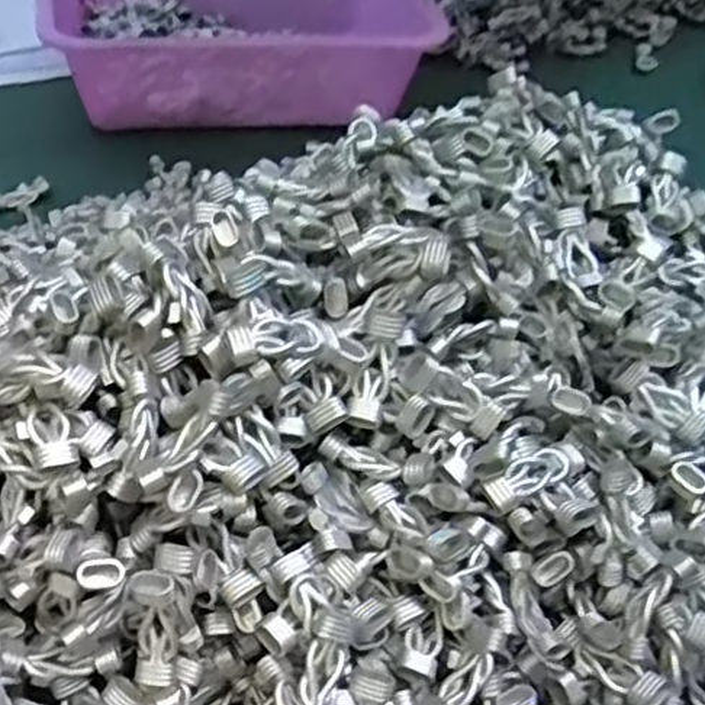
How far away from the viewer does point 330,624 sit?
0.294m

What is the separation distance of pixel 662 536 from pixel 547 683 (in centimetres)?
7.5

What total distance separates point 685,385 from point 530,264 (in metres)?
0.089

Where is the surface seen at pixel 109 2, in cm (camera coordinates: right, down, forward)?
(-21.2, -29.5, 77.5)

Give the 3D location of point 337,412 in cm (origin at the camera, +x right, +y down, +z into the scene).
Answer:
(-0.7, 2.4, 32.5)

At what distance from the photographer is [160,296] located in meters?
0.313

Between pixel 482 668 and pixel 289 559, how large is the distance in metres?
0.080

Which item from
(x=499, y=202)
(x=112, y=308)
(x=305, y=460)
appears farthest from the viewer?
(x=499, y=202)

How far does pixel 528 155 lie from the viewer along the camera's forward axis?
0.438 metres

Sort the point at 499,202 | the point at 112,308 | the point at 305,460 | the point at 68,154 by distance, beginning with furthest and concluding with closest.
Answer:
the point at 68,154, the point at 499,202, the point at 305,460, the point at 112,308

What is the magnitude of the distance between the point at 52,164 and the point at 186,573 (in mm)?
442

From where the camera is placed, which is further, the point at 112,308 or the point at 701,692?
the point at 701,692

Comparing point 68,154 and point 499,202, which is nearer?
point 499,202

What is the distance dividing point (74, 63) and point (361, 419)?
1.458 ft

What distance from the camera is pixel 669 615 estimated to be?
1.077ft

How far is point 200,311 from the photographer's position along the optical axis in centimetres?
31.9

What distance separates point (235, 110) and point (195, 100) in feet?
0.102

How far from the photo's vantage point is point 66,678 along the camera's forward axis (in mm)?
287

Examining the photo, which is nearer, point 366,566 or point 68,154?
point 366,566

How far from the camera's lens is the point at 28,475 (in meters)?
0.290

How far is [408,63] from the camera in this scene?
68.0cm

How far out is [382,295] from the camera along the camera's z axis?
0.350 metres

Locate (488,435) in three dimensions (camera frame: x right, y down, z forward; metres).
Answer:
(0.052, 0.034, 0.341)
